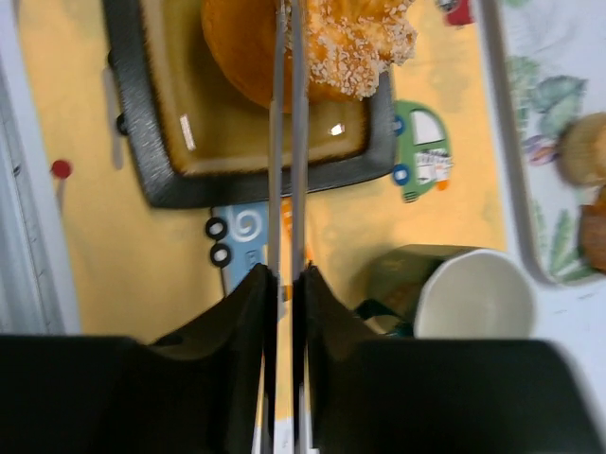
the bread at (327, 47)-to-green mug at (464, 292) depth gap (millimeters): 82
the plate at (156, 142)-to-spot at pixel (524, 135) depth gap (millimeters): 84
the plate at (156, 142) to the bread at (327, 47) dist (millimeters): 137
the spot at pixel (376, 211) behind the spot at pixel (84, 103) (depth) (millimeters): 54
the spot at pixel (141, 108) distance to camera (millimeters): 254
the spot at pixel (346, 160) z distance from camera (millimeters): 288
